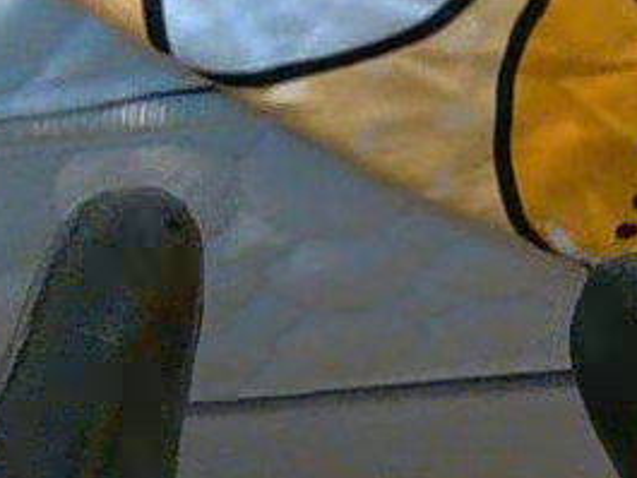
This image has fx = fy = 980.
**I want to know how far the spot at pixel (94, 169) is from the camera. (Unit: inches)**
13.4 inches

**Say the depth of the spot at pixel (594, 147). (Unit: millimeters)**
315 millimeters

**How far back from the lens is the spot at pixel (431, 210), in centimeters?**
36.9 centimeters

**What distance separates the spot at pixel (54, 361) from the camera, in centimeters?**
7.0 centimeters

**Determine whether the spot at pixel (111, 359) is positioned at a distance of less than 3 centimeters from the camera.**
Nope

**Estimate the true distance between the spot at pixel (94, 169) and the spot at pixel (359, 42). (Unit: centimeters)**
11.1 centimeters

